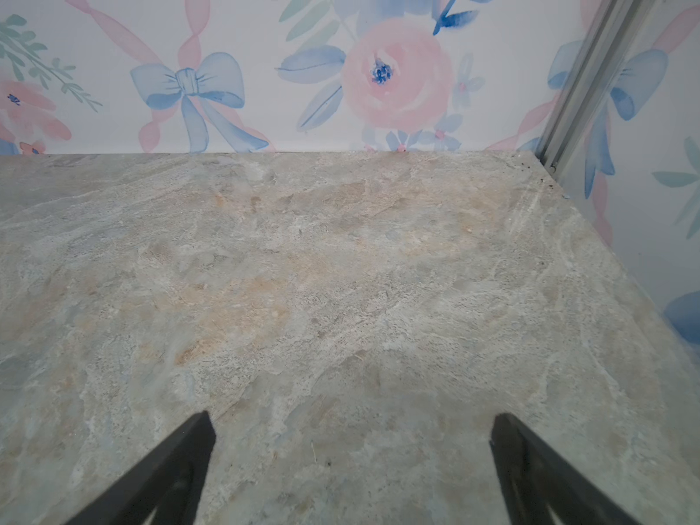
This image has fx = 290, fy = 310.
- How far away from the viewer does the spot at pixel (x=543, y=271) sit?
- The depth is 278 mm.
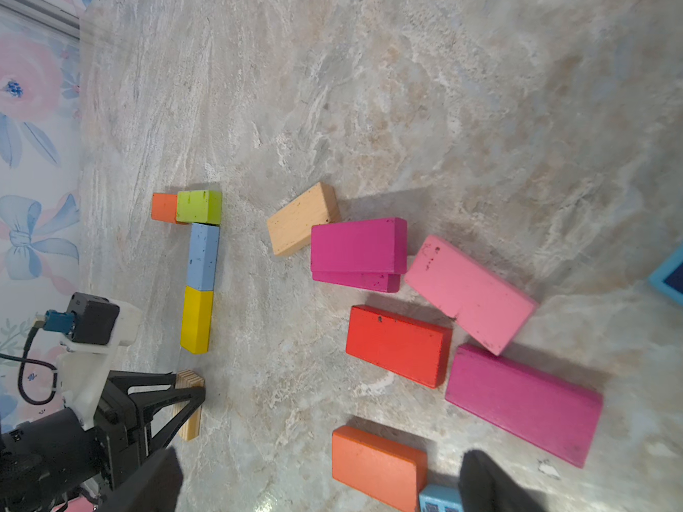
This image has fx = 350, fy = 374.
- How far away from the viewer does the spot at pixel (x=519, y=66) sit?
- The depth is 183 mm.
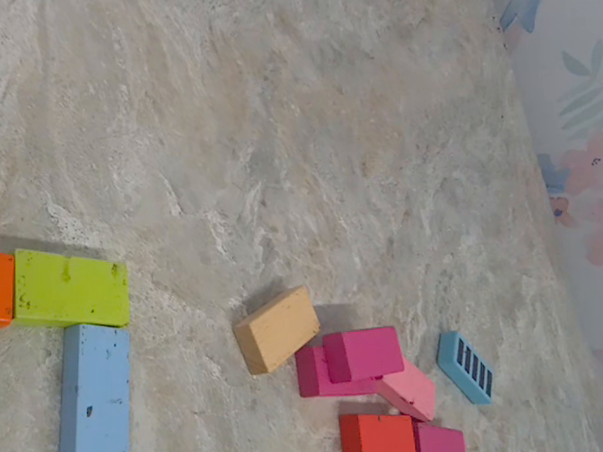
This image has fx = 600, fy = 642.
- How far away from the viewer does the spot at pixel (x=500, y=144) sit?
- The depth is 759 mm.
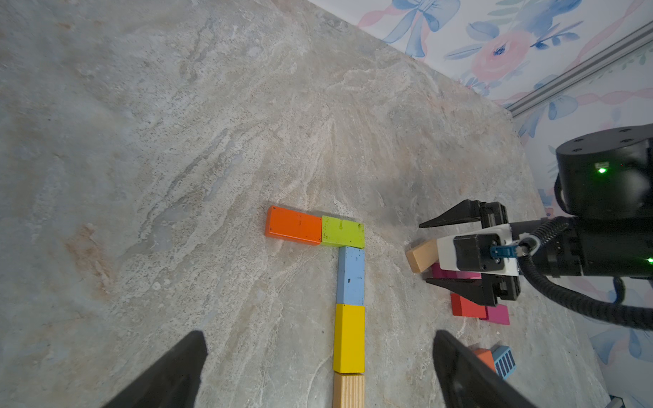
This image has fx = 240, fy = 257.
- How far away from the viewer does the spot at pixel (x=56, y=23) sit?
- The depth is 212 mm.
